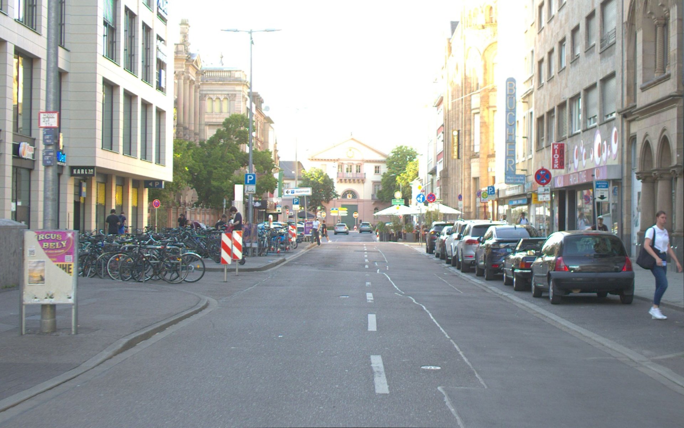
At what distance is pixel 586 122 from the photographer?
2130 inches

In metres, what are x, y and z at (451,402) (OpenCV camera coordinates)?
(1.02, 1.74, 11.10)

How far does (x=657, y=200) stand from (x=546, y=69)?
2743 cm

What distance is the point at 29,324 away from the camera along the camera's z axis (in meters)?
17.3

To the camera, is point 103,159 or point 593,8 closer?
point 593,8

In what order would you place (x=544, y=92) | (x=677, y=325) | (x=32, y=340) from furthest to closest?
(x=544, y=92), (x=677, y=325), (x=32, y=340)

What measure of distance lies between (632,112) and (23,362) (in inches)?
1315

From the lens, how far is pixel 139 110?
66.8 metres

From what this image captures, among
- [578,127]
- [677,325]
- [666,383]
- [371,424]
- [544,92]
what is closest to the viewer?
[371,424]

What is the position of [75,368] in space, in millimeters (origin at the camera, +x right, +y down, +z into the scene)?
(-2809, 1680, 12966)

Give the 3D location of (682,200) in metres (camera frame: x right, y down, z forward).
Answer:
(10.14, -0.28, 36.16)

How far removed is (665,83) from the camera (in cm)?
3806

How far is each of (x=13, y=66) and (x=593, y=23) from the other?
2359 centimetres

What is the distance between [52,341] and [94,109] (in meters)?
42.9

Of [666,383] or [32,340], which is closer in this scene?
[666,383]

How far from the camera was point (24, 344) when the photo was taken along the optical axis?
14676 millimetres

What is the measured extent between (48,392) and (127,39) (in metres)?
52.2

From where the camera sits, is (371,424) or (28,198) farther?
(28,198)

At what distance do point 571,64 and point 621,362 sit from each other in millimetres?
43721

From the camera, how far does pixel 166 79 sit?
7160cm

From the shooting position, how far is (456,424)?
998 centimetres

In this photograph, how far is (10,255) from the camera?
23.2m

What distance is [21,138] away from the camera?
47119mm
